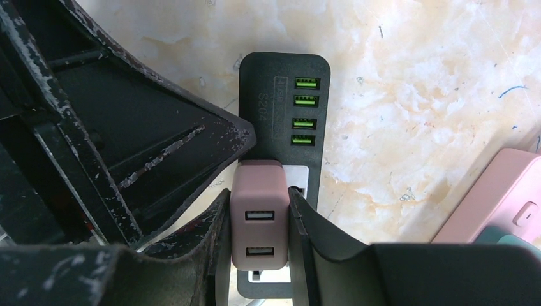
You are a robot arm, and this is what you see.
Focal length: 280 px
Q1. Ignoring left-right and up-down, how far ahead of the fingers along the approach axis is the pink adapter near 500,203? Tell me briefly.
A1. Approximately 0.011 m.

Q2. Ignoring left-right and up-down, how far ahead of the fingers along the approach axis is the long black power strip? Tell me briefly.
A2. Approximately 0.044 m.

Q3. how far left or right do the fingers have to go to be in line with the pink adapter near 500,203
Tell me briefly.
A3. About 0.157 m right, I think.

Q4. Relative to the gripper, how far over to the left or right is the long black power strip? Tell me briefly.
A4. Roughly 0.012 m right for the long black power strip.

